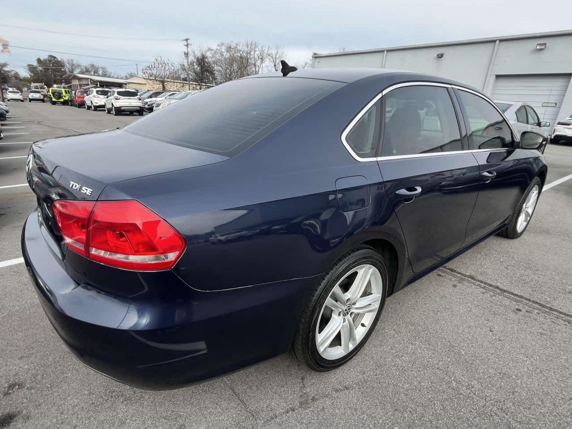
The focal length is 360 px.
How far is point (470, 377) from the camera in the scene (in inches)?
81.7

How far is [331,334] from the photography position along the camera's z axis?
198 cm

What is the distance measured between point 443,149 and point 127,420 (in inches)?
97.7

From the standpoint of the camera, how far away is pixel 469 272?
341 centimetres

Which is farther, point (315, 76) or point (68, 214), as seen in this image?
point (315, 76)

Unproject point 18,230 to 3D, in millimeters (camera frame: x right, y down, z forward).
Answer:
(-2963, 178, 3951)

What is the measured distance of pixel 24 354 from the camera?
2.07 meters

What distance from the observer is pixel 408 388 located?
1.97m

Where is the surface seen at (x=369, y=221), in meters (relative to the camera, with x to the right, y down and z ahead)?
(0.43, 0.04, 1.87)

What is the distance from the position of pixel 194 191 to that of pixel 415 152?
1.49m

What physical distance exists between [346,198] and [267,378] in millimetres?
1109

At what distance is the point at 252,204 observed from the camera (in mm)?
1451

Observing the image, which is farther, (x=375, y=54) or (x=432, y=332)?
(x=375, y=54)

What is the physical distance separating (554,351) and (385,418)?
136 cm

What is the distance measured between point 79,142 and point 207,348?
1308 millimetres

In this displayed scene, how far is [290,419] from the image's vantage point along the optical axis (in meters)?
1.74

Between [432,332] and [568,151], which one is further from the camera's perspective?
[568,151]

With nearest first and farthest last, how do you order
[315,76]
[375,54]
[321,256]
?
[321,256] → [315,76] → [375,54]

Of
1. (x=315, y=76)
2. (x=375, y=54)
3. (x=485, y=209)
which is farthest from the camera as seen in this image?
(x=375, y=54)

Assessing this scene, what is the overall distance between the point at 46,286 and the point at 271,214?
3.49 feet

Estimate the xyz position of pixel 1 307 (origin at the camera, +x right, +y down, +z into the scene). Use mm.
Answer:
(-2035, 667, 2517)

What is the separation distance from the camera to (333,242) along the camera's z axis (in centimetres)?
172

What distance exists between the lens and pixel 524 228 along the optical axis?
14.3 feet
